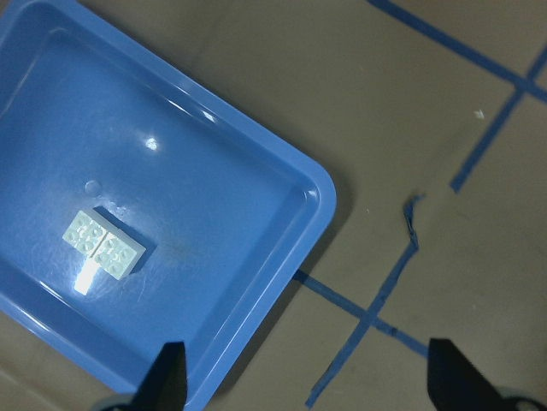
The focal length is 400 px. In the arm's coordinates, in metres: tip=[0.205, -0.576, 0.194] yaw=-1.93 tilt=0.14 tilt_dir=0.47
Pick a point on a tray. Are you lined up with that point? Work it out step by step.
Tray: pixel (214, 171)
Spot straight below the gripper: (312, 270)
Offset right in the picture ≈ -0.087 m
Offset up in the picture ≈ 0.090 m
Picture right, in the arm's axes = (cos(yaw), sin(yaw)) = (cos(-1.93), sin(-1.93)) = (-0.352, -0.936)
Picture up, in the arm's axes = (-sin(yaw), cos(yaw)) = (0.936, -0.352)
Move = offset right · picture right + offset up · picture up = -0.087 · (-0.352, -0.936) + 0.090 · (0.936, -0.352) = (0.115, 0.050) m
New position = tip + move = (0.205, -0.576) + (0.115, 0.050) = (0.320, -0.526) m
Distance to move = √(0.115² + 0.050²) = 0.125 m
Lined up (within 0.02 m)? 0.125 ≥ 0.02, so no
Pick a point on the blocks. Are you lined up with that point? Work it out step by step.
Blocks: pixel (105, 245)
Spot straight below the gripper: (312, 270)
Offset right in the picture ≈ -0.184 m
Offset up in the picture ≈ 0.025 m
Picture right, in the arm's axes = (cos(yaw), sin(yaw)) = (cos(-1.93), sin(-1.93)) = (-0.352, -0.936)
Picture up, in the arm's axes = (-sin(yaw), cos(yaw)) = (0.936, -0.352)
Move = offset right · picture right + offset up · picture up = -0.184 · (-0.352, -0.936) + 0.025 · (0.936, -0.352) = (0.088, 0.163) m
New position = tip + move = (0.205, -0.576) + (0.088, 0.163) = (0.293, -0.413) m
Distance to move = √(0.088² + 0.163²) = 0.185 m
Lined up (within 0.02 m)? 0.185 ≥ 0.02, so no
